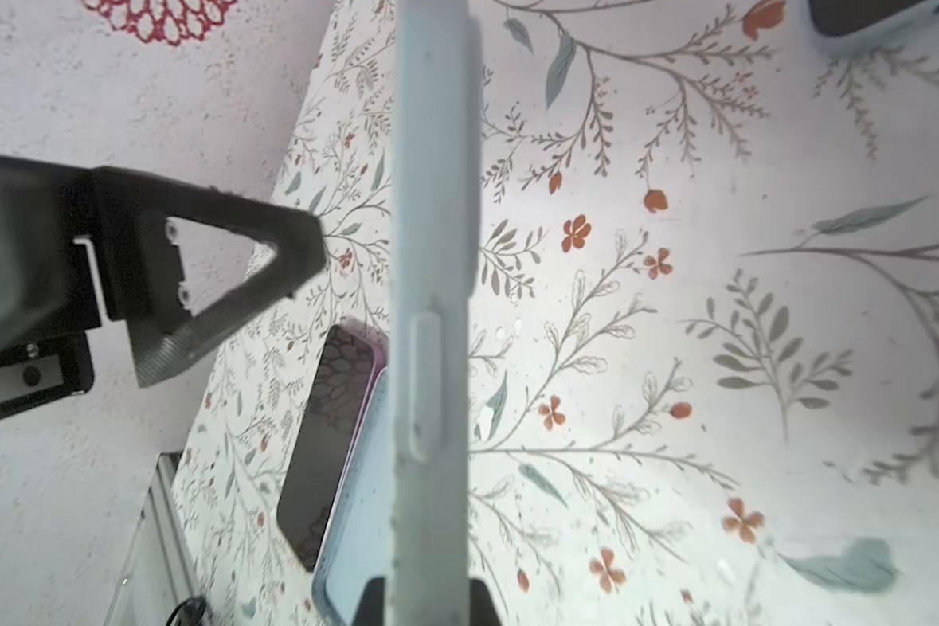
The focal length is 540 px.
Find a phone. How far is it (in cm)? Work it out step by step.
Location: (350, 363)
Edges: (290, 543), (359, 336)
Apparent size = √((359 - 290)² + (543 - 336)²) = 218 px
Actual size ≈ 14.6 cm
Depth = focal length · actual size / apparent size = 540 · 14.6 / 218 = 36.2 cm
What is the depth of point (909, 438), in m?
0.151
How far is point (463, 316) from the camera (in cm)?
6.8
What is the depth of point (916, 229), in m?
0.159
